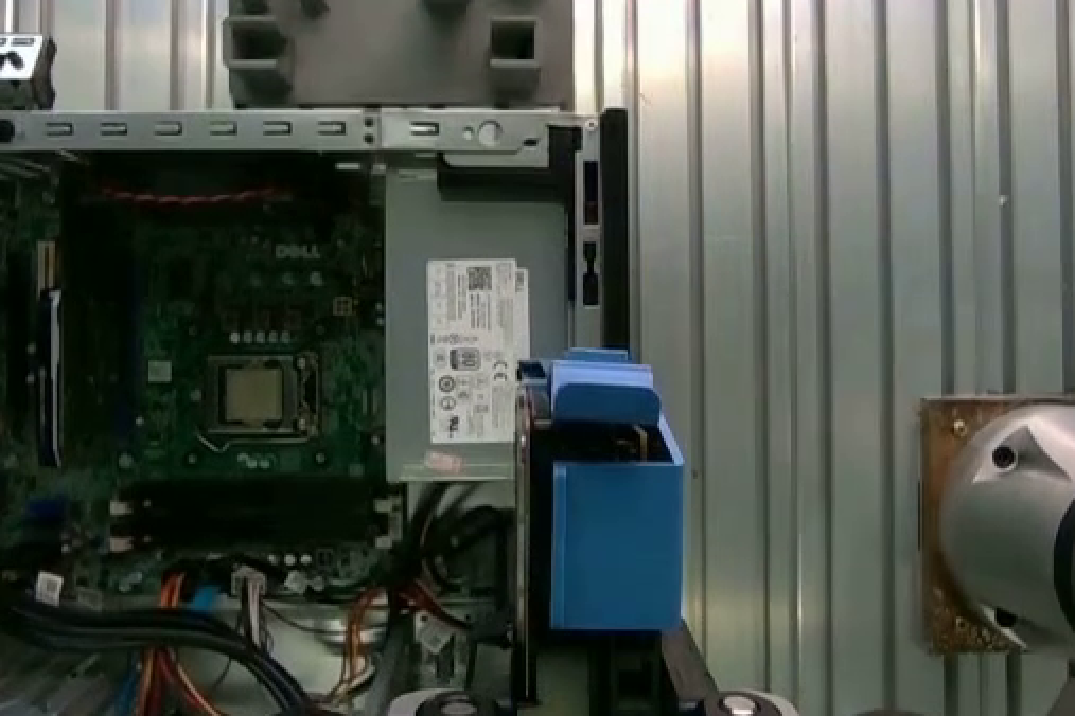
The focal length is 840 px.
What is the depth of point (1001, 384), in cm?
52.4
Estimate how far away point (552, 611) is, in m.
0.123
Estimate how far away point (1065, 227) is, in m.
0.528
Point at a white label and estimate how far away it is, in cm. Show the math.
Pixel: (476, 297)
Edges: (476, 262), (480, 442)
Size in pixels = √((480 - 476)² + (442 - 262)²) = 180 px
Physical size ≈ 7.6 cm
Depth = focal length × physical size / size in pixels = 840 × 7.6 / 180 = 35.5 cm
